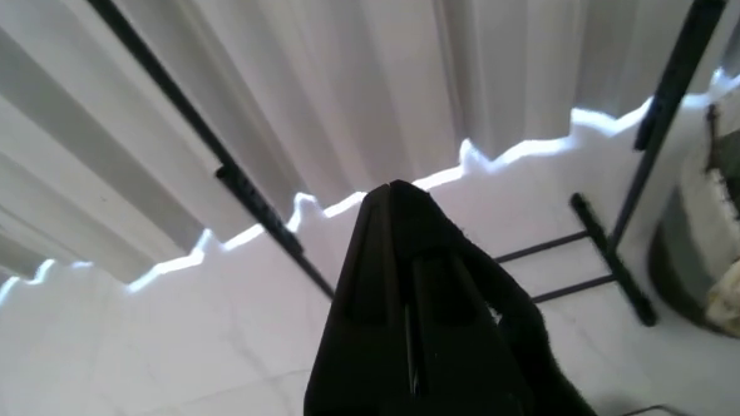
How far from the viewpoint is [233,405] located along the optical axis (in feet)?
3.834

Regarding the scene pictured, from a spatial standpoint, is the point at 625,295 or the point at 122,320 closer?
the point at 625,295

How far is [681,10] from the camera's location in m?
1.111

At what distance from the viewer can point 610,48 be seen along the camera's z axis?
1156 mm

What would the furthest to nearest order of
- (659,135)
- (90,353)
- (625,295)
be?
(90,353) > (625,295) > (659,135)

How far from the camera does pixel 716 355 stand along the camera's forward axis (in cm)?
95.9

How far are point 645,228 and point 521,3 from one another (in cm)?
70.8

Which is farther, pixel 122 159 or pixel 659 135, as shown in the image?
pixel 122 159

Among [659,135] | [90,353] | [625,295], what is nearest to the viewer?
[659,135]

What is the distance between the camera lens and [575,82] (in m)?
1.189

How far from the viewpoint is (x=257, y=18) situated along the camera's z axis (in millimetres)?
888

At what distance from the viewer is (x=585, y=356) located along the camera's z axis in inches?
40.21

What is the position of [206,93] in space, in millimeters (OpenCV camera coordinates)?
(-404, -284, 996)

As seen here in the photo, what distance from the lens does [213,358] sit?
1253 millimetres

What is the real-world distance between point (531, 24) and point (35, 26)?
1.125 metres

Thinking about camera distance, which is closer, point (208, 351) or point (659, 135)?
point (659, 135)

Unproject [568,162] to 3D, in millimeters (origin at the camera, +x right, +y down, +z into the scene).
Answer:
(639, -147, 1328)

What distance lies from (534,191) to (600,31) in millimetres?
475

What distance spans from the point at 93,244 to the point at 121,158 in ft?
1.302

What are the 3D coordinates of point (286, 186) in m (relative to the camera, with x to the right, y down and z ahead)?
(-0.269, -0.071, 1.313)

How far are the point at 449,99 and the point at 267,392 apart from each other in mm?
992

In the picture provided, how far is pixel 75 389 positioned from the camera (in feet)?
4.286

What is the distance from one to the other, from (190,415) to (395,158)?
99.5 cm
